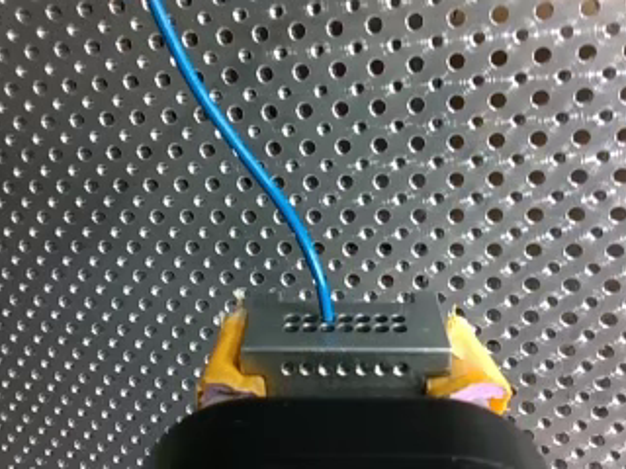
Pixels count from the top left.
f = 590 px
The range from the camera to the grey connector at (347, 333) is 0.127 metres.
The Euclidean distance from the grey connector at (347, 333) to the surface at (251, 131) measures 0.225 metres.
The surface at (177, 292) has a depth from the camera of 0.380 metres.
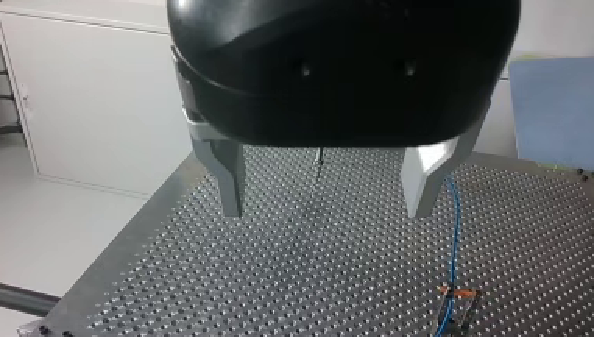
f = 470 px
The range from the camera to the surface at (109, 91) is 1.711 metres.
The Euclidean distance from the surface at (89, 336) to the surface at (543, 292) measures 0.607 metres.
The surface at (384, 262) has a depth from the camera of 0.703 metres.
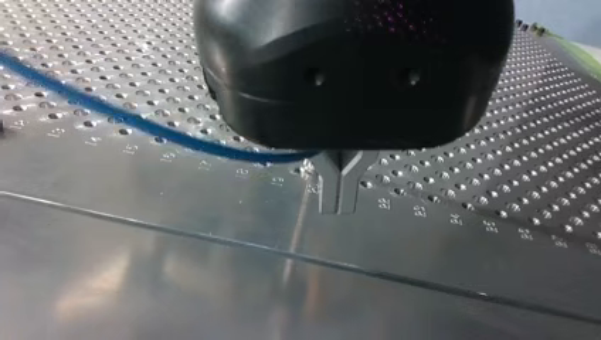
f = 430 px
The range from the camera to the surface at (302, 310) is 0.166 metres.
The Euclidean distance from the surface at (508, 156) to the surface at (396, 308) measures 0.190 metres.
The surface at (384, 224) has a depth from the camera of 0.221 metres.
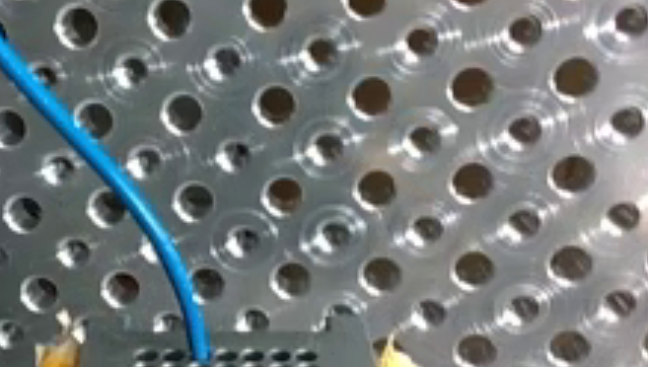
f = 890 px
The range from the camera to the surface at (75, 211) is 0.198 metres.
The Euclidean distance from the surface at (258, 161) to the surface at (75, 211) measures 0.044 metres.
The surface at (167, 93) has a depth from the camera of 0.190 metres.
